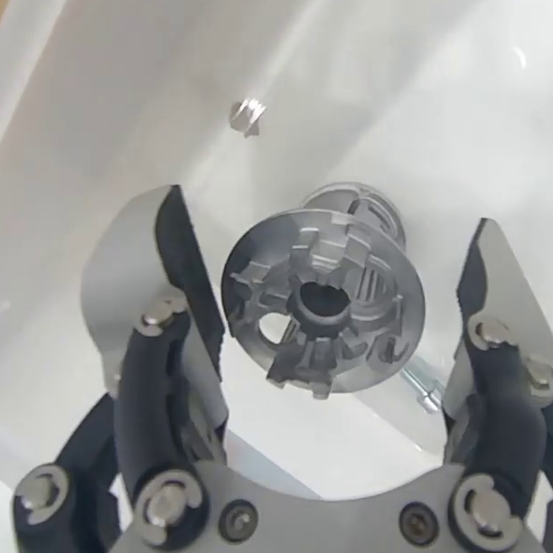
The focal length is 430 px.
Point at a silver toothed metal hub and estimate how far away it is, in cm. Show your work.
Position in the image: (324, 300)
Endpoints: (295, 209), (351, 391)
Span in pixels = √((351 − 295)² + (391 − 209)²) = 190 px
Actual span ≈ 5.7 cm
Depth = focal length × actual span ÷ span in pixels = 430 × 5.7 ÷ 190 = 12.9 cm
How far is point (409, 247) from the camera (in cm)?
18.5
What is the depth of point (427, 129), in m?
0.17
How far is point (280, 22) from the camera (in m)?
0.16
